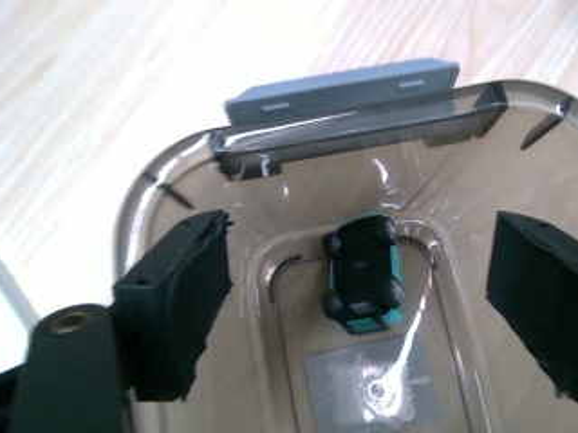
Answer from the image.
The spot at pixel (264, 228) or the spot at pixel (291, 96): which one is nearer the camera? It looks like the spot at pixel (291, 96) is nearer.
What's the length of the vector from the spot at pixel (156, 309) to the spot at pixel (2, 260)? [cm] ~24.5 centimetres
The spot at pixel (280, 53) is it farther from camera than the spot at pixel (156, 309)? Return a boolean. true
distance camera the spot at pixel (2, 260)
[cm] The camera is 25.8 centimetres from the spot at pixel (2, 260).
